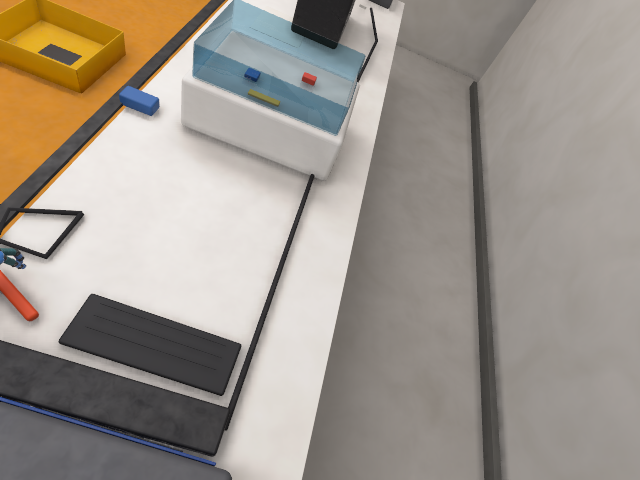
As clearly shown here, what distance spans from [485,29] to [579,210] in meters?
2.780

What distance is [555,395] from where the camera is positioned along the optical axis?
1.742 meters

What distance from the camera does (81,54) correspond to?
8.822 ft

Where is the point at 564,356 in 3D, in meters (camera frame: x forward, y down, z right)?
(1.772, 0.533, 1.119)

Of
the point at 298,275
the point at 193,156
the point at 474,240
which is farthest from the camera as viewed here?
the point at 474,240

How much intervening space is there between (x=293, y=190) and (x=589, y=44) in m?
2.298

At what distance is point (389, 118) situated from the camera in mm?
3403

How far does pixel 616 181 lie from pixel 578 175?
0.912 ft

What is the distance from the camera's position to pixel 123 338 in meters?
1.024

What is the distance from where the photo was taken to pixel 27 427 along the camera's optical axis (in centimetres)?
68.9

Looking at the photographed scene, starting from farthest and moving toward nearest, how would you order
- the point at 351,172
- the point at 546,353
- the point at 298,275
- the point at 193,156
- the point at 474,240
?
the point at 474,240
the point at 546,353
the point at 351,172
the point at 193,156
the point at 298,275

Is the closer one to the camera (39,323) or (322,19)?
(39,323)

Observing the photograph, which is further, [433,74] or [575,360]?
[433,74]

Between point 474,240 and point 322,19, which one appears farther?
point 474,240

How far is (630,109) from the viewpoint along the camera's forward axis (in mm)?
1932

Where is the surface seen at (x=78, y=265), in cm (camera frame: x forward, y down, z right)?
(111.3, 7.3, -69.4)

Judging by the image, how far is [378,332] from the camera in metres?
2.183

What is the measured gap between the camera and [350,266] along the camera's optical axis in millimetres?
2381

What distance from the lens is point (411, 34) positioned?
4123 mm

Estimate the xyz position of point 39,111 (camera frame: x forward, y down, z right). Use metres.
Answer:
(2.317, -0.769, -1.678)

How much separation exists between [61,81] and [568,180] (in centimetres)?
312.0

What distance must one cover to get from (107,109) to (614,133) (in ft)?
7.740

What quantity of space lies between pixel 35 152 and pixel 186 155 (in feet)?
4.252
